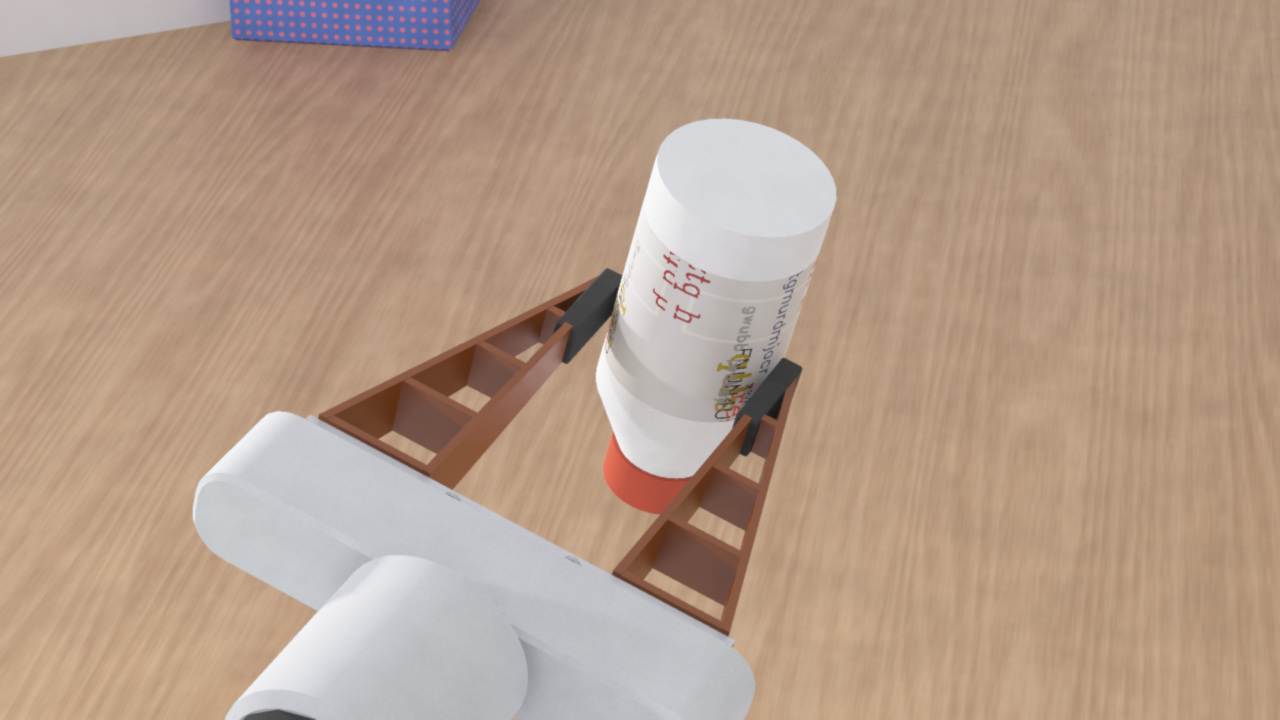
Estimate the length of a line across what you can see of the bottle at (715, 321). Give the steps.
Physical size ≈ 4.7 cm
Edge pixels: (618, 292), (788, 344)
Size in pixels = √((788 − 618)² + (344 − 292)²) = 178 px
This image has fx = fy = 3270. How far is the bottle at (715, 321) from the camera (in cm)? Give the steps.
Distance = focal length × physical size / size in pixels = 3270 × 4.7 / 178 = 86.3 cm
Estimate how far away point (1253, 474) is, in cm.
257.5
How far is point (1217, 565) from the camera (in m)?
2.449
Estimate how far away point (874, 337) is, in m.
2.797
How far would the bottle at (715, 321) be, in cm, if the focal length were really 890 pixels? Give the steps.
Distance = focal length × physical size / size in pixels = 890 × 4.7 / 178 = 23.5 cm
